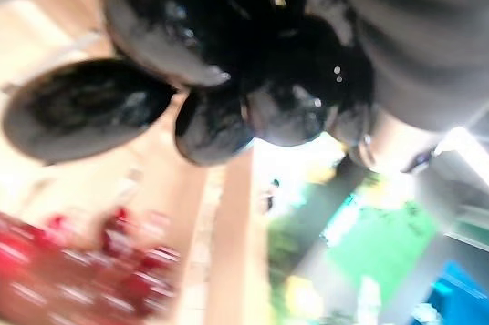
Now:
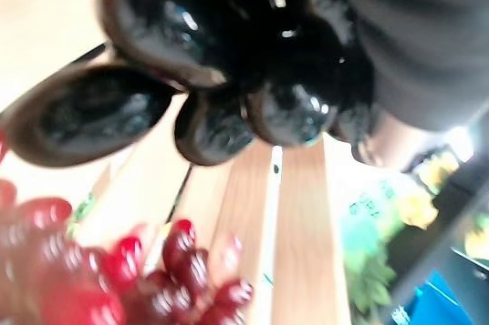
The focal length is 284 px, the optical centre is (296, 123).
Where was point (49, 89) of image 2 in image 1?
on the gripper
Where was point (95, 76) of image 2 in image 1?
on the gripper
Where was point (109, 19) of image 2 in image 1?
on the gripper
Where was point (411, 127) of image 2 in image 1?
on the gripper
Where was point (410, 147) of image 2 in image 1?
on the gripper
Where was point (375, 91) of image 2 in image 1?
on the gripper
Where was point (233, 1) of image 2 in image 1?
on the gripper
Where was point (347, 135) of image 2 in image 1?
on the gripper
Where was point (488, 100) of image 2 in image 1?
on the gripper
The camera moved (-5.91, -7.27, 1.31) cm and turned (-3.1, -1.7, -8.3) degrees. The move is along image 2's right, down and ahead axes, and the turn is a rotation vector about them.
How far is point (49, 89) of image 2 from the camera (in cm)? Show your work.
In image 1: it moves with the camera, so can't triangulate
Depth by eye ~ 7.1 cm
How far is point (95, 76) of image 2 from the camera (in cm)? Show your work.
In image 1: it moves with the camera, so can't triangulate
Depth by eye ~ 7.3 cm
